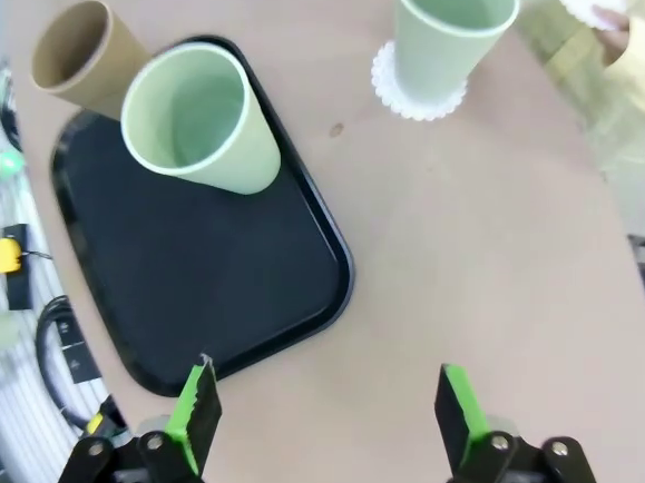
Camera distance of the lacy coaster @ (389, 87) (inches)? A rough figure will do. 15 in.
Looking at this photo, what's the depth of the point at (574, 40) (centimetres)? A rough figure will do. 43 cm.
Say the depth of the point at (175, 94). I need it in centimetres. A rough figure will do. 27 cm.
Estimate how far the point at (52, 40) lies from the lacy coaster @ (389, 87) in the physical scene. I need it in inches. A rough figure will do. 12 in.
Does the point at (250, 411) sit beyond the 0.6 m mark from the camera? No.
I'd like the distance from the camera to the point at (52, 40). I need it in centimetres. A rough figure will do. 26 cm.
